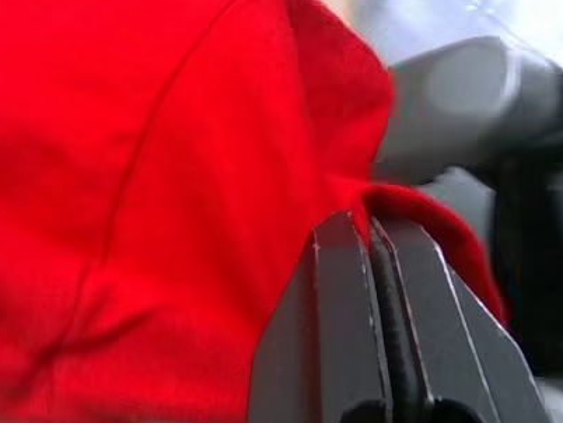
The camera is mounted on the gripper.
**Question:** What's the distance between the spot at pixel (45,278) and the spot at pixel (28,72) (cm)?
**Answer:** Straight-line distance, the spot at pixel (45,278) to the spot at pixel (28,72): 5.1 cm.

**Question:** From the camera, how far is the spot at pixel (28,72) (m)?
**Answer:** The distance from the camera to the spot at pixel (28,72) is 0.129 m.

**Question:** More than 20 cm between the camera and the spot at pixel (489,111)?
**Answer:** Yes.

